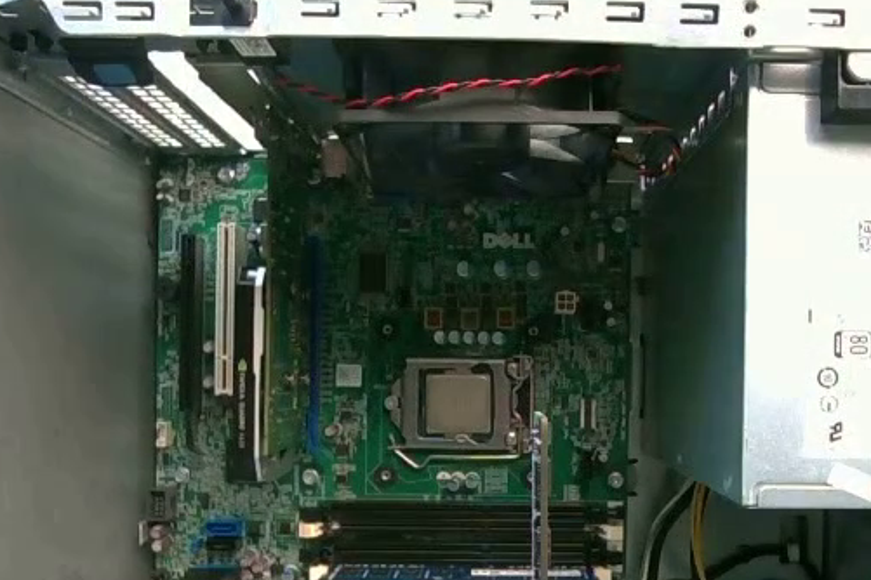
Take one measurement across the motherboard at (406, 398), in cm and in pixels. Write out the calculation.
True size ≈ 24.3 cm
Endpoints: (157, 388), (630, 407)
Size in the image = √((630 − 157)² + (407 − 388)²) = 473 px
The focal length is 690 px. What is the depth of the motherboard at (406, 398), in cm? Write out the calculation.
Distance from the camera = focal length × true size ÷ size in the image = 690 × 24.3 ÷ 473 = 35.4 cm
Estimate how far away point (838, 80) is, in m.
0.203
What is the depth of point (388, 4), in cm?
19.7
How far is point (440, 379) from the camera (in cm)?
34.9
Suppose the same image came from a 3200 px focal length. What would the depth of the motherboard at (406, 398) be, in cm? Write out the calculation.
Distance from the camera = focal length × true size ÷ size in the image = 3200 × 24.3 ÷ 473 = 164.4 cm
